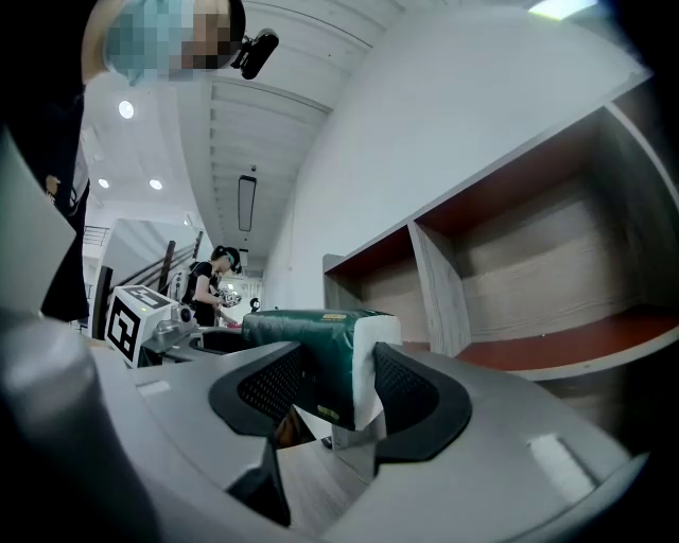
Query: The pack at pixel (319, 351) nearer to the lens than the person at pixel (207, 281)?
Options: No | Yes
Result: Yes
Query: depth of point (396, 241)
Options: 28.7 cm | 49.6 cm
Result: 28.7 cm
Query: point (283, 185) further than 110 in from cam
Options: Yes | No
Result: No
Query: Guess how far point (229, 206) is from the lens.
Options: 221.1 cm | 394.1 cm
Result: 221.1 cm
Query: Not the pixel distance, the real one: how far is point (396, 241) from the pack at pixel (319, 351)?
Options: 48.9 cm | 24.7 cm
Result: 24.7 cm
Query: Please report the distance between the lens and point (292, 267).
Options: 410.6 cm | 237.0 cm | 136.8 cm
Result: 136.8 cm
